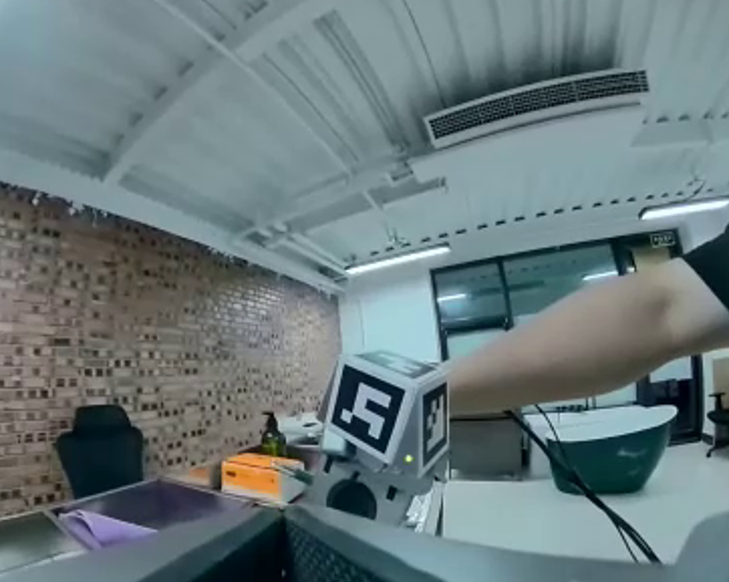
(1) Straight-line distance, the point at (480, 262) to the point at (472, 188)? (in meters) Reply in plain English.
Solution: approx 1.97 metres
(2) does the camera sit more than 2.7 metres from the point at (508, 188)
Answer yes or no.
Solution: Yes
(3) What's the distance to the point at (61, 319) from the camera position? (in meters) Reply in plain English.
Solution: Roughly 1.59 metres.
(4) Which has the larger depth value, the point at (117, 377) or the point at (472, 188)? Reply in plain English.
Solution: The point at (472, 188), I'd say.
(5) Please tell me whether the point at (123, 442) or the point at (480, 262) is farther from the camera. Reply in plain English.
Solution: The point at (480, 262) is further.
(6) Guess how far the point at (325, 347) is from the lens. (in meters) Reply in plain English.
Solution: 5.41 metres, roughly.
